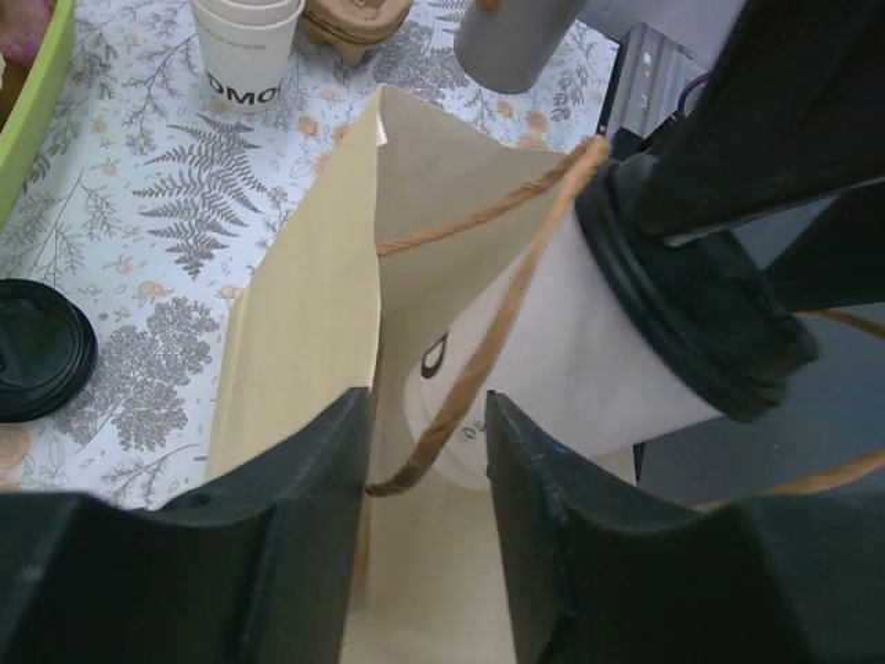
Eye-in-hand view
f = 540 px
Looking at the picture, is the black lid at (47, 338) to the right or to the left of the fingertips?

left

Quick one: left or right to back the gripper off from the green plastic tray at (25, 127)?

right

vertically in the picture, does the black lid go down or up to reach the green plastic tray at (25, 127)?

up

